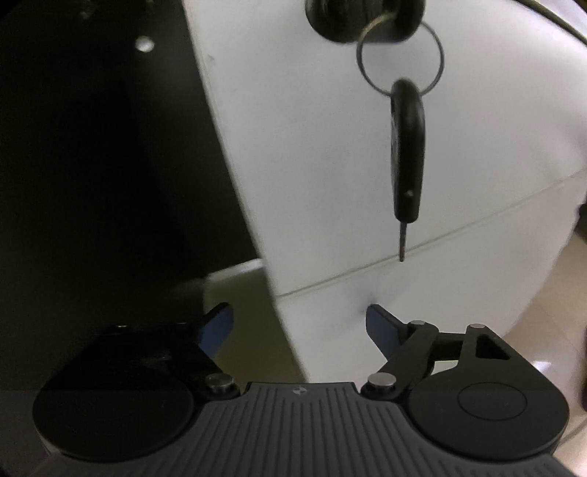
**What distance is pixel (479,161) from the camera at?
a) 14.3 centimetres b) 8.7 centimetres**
a

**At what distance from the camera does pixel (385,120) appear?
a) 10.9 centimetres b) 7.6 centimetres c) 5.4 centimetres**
a

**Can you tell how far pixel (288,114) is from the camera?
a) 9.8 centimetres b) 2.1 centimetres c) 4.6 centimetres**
a

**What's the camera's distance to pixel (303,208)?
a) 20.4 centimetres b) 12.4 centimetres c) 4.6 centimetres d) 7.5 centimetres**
b

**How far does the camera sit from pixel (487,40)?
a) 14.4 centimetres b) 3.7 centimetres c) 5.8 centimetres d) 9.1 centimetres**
d

